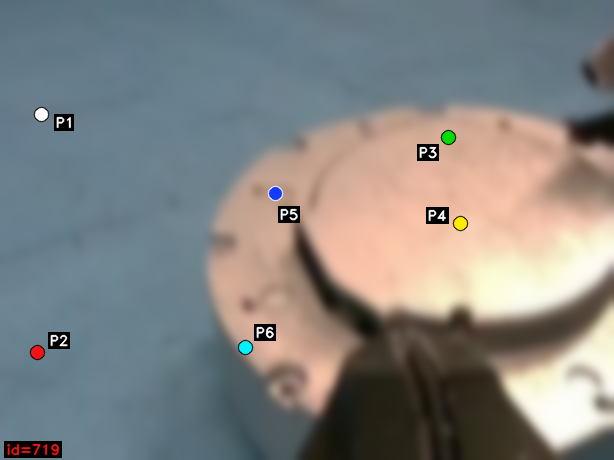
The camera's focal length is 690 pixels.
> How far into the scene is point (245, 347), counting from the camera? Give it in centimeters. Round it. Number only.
12
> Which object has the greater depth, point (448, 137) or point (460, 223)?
point (448, 137)
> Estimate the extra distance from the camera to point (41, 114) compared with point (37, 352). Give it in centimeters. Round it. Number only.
12
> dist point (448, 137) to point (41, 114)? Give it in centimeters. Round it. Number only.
18
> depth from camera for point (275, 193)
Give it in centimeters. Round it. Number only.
15
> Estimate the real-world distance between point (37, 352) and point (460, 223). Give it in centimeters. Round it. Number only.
10
